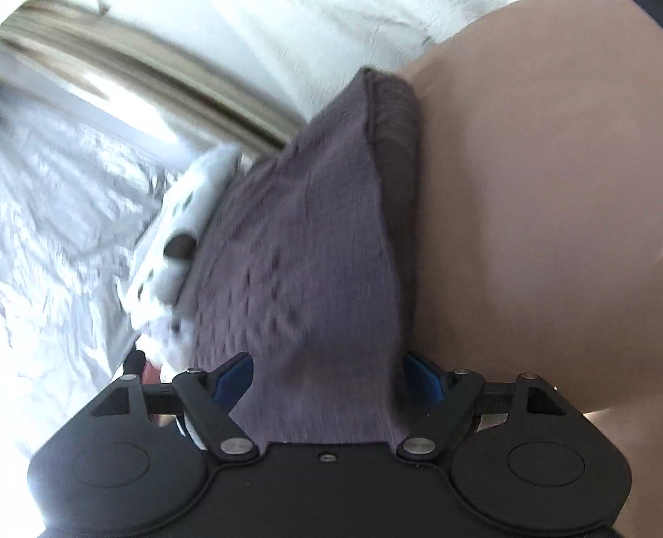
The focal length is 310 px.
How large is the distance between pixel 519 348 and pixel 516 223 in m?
0.07

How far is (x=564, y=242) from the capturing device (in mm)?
122

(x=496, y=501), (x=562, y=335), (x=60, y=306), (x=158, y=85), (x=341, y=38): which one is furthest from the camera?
(x=158, y=85)

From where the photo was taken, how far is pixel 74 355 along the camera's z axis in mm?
628

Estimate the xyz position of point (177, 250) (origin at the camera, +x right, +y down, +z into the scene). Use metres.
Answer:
(-0.164, -0.040, 0.312)

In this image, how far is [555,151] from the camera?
139mm

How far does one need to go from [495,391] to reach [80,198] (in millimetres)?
1099

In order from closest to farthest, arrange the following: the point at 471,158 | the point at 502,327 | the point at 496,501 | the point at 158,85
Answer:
the point at 496,501, the point at 502,327, the point at 471,158, the point at 158,85

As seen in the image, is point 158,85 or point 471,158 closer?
point 471,158

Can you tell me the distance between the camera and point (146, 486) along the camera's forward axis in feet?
0.13

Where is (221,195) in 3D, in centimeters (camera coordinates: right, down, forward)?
(-13.1, -11.5, 36.1)

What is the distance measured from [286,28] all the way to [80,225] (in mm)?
802

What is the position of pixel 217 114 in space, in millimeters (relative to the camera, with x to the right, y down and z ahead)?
(-382, -611, 925)

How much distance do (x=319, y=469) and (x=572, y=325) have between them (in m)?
0.13

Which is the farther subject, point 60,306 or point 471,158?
point 60,306

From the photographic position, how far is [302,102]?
671mm

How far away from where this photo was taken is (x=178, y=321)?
1.000ft

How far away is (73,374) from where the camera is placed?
611 millimetres

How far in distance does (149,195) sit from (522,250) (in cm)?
105.7

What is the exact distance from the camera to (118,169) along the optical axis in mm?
818

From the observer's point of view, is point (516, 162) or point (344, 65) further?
point (344, 65)

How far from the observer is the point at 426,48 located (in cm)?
43.2

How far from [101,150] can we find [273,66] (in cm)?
67.7
